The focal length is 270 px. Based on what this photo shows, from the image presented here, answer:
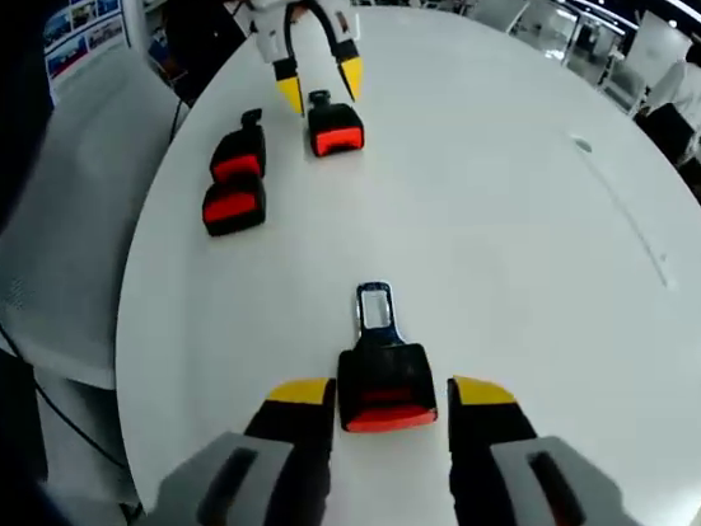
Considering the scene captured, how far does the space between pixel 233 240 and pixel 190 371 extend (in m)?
0.106

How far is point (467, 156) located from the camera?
240 mm

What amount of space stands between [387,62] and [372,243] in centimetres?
40.2

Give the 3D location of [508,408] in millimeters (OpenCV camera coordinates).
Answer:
(53, 51, 71)

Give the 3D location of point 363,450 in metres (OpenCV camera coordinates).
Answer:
(0.004, 0.106, 0.126)

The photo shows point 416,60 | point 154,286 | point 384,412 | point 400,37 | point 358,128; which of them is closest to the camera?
point 384,412

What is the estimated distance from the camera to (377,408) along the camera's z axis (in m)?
0.109

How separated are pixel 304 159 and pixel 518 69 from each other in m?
0.615

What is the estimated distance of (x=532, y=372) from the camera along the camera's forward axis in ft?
0.448

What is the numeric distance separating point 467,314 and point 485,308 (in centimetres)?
1.4

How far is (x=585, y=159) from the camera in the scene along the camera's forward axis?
25.0cm

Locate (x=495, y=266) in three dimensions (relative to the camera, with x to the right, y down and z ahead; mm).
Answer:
(106, 2, 178)

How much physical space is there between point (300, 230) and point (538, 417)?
0.710 ft

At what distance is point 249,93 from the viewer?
346 mm

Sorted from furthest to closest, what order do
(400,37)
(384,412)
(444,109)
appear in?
1. (400,37)
2. (444,109)
3. (384,412)

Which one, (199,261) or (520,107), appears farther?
(520,107)

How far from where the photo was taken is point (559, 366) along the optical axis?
135mm

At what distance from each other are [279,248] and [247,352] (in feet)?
0.258

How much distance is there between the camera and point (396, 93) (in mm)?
314

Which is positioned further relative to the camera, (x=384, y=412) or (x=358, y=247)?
(x=358, y=247)

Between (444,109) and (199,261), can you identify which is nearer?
(199,261)

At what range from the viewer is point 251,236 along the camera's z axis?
202 mm

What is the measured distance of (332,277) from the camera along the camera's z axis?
7.12 inches
